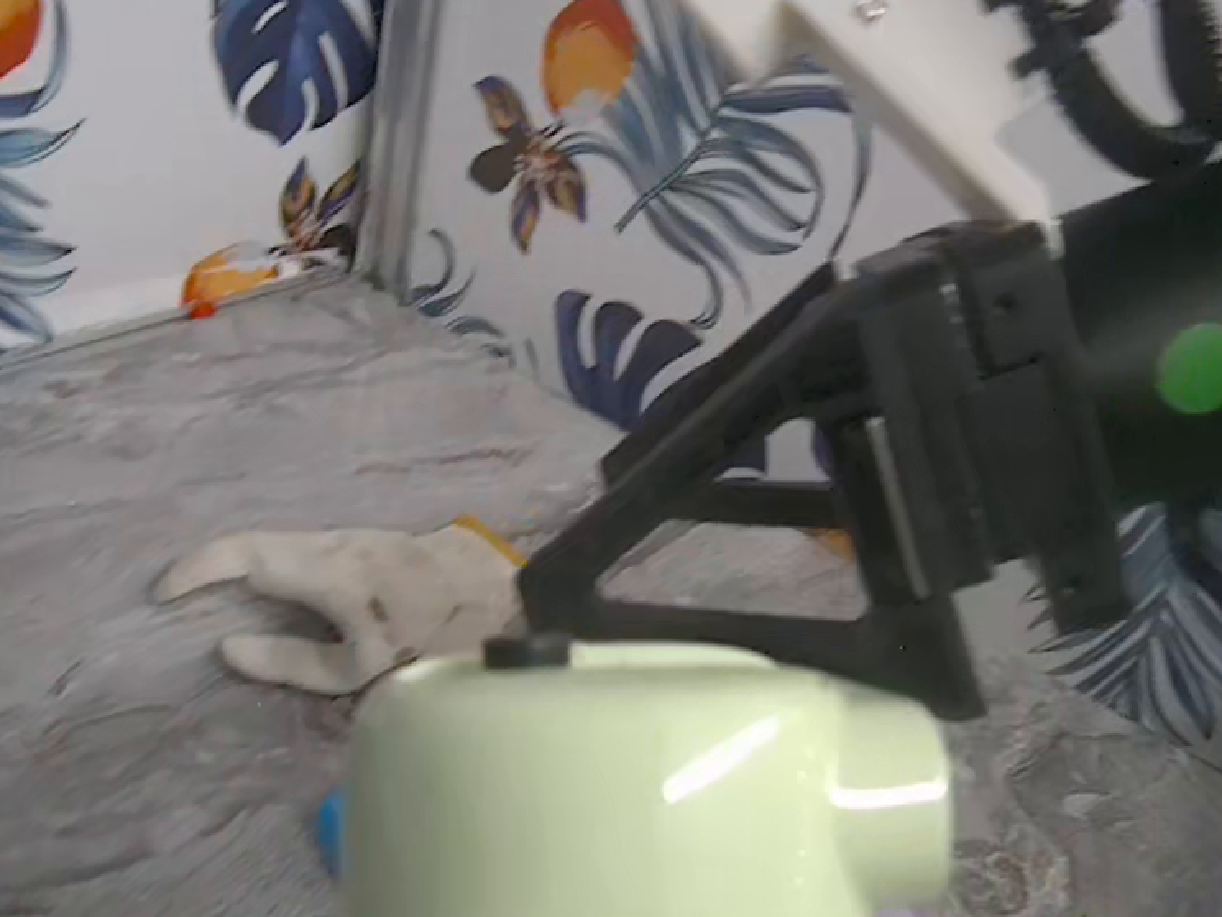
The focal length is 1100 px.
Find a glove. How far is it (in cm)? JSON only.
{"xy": [409, 595], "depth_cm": 53.8}
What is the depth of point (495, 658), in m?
0.076
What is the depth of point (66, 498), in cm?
56.2
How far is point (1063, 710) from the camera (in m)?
0.648
